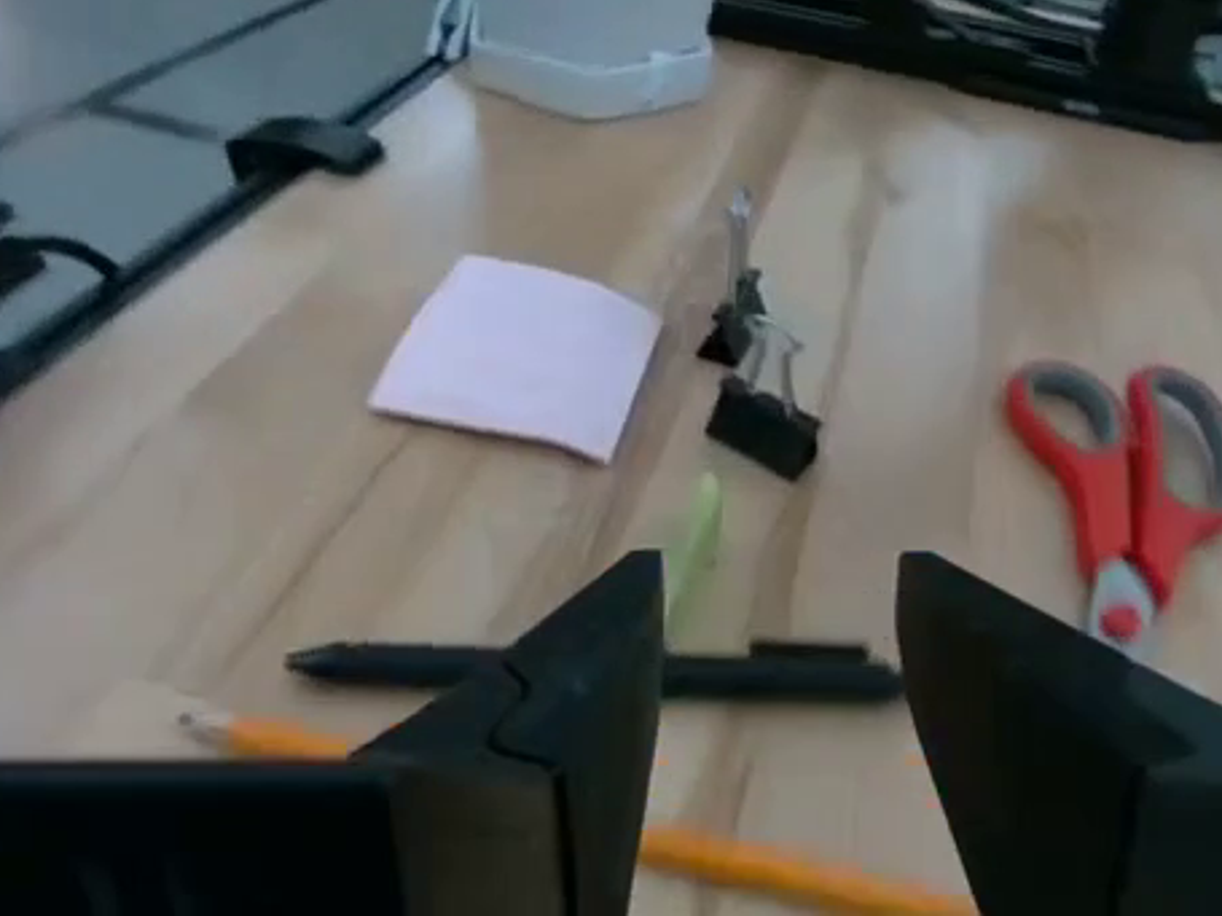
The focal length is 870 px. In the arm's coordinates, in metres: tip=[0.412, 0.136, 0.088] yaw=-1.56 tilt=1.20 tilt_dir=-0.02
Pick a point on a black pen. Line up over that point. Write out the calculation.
Black pen: at (788, 672)
Where the gripper would land: (705, 877)
Gap right in the picture ≈ 0.019 m
Gap up in the picture ≈ 0.045 m
Picture right, in the arm's axes = (cos(yaw), sin(yaw)) = (cos(-1.56), sin(-1.56)) = (0.011, -1.000)
Picture up, in the arm's axes = (-sin(yaw), cos(yaw)) = (1.000, 0.011)
Move = gap right × picture right + gap up × picture up = 0.019 × (0.011, -1.000) + 0.045 × (1.000, 0.011) = (0.045, -0.019) m
Goal = tip + move = (0.412, 0.136) + (0.045, -0.019) = (0.457, 0.117) m
Length of the move = √(0.045² + (-0.019)²) = 0.049 m
Lined up before moving (within 0.02 m)? 0.049 ≥ 0.02, so no
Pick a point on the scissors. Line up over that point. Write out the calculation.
Scissors: at (1140, 527)
Where the gripper would land: (705, 877)
Gap right in the picture ≈ 0.126 m
Gap up in the picture ≈ 0.100 m
Picture right, in the arm's axes = (cos(yaw), sin(yaw)) = (cos(-1.56), sin(-1.56)) = (0.011, -1.000)
Picture up, in the arm's axes = (-sin(yaw), cos(yaw)) = (1.000, 0.011)
Move = gap right × picture right + gap up × picture up = 0.126 × (0.011, -1.000) + 0.100 × (1.000, 0.011) = (0.101, -0.125) m
Goal = tip + move = (0.412, 0.136) + (0.101, -0.125) = (0.513, 0.011) m
Length of the move = √(0.101² + (-0.125)²) = 0.161 m
Lined up before moving (within 0.02 m)? 0.161 ≥ 0.02, so no
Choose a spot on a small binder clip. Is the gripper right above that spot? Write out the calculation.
Small binder clip: at (758, 423)
Where the gripper would land: (705, 877)
Gap right in the picture ≈ 0.015 m
Gap up in the picture ≈ 0.126 m
Picture right, in the arm's axes = (cos(yaw), sin(yaw)) = (cos(-1.56), sin(-1.56)) = (0.011, -1.000)
Picture up, in the arm's axes = (-sin(yaw), cos(yaw)) = (1.000, 0.011)
Move = gap right × picture right + gap up × picture up = 0.015 × (0.011, -1.000) + 0.126 × (1.000, 0.011) = (0.126, -0.014) m
Goal = tip + move = (0.412, 0.136) + (0.126, -0.014) = (0.538, 0.122) m
Length of the move = √(0.126² + (-0.014)²) = 0.127 m
Lined up (within 0.02 m)? 0.127 ≥ 0.02, so no
